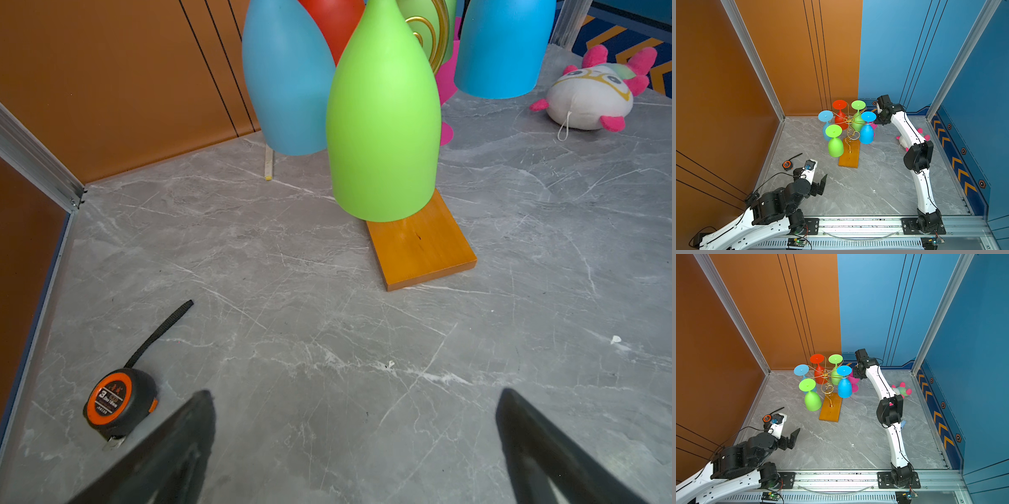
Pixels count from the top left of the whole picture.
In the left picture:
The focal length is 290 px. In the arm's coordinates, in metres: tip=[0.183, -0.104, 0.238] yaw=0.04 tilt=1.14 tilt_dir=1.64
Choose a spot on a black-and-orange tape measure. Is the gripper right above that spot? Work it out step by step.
Black-and-orange tape measure: pixel (116, 401)
Where the gripper would land: (370, 460)
Gap right in the image ≈ -0.253 m
Gap up in the image ≈ 0.047 m
Image right, in the arm's axes = (cos(yaw), sin(yaw)) = (cos(0.04), sin(0.04)) = (0.999, 0.040)
Image up, in the arm's axes = (-sin(yaw), cos(yaw)) = (-0.040, 0.999)
Move = gap right × image right + gap up × image up = -0.253 × (0.999, 0.040) + 0.047 × (-0.040, 0.999) = (-0.255, 0.037) m
Goal = tip + move = (0.183, -0.104) + (-0.255, 0.037) = (-0.072, -0.067) m
Length of the move = √((-0.255)² + 0.037²) = 0.258 m
Lined up (within 0.02 m)? 0.258 ≥ 0.02, so no
